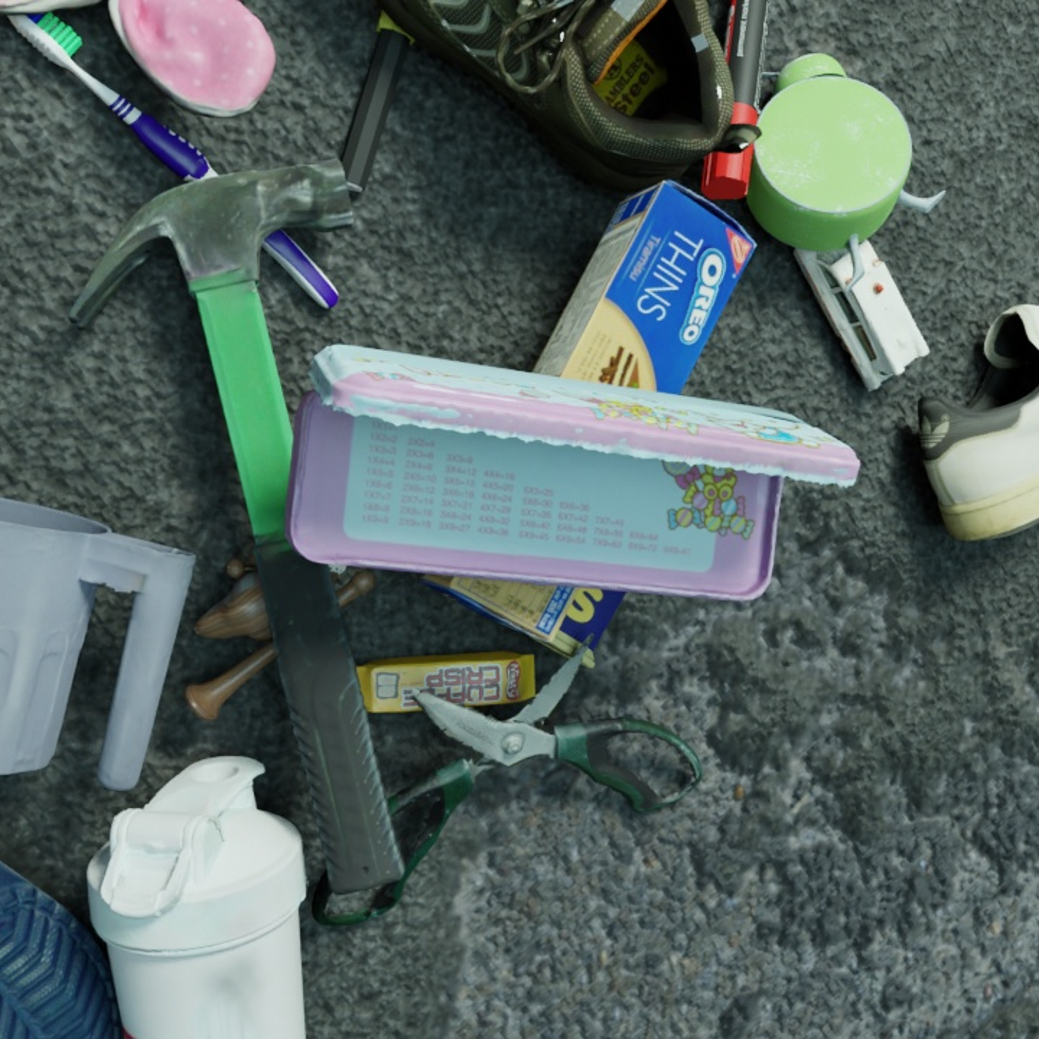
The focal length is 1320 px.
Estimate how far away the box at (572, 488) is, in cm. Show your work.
Edges: (294, 426), (857, 477)
True span across the line of sight ≈ 22.1 cm
Apparent span = sqrt((857 - 294)^2 + (477 - 426)^2) = 565 px
Depth = focal length * true span / apparent span = 1320 * 22.1 / 565 = 51.6 cm
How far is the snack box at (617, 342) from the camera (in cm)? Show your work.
Edges: (710, 201), (501, 624)
True span across the line of sight ≈ 21.3 cm
Apparent span = sqrt((710 - 501)^2 + (624 - 201)^2) = 472 px
Depth = focal length * true span / apparent span = 1320 * 21.3 / 472 = 59.6 cm
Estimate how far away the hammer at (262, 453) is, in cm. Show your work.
Edges: (285, 165), (341, 893)
True span across the line of sight ≈ 32.3 cm
Apparent span = sqrt((341 - 285)^2 + (893 - 165)^2) = 730 px
Depth = focal length * true span / apparent span = 1320 * 32.3 / 730 = 58.4 cm
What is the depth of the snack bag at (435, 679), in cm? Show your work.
Edges: (360, 688), (535, 675)
True span across the line of sight ≈ 8.8 cm
Apparent span = sqrt((535 - 360)^2 + (688 - 675)^2) = 175 px
Depth = focal length * true span / apparent span = 1320 * 8.8 / 175 = 66.4 cm
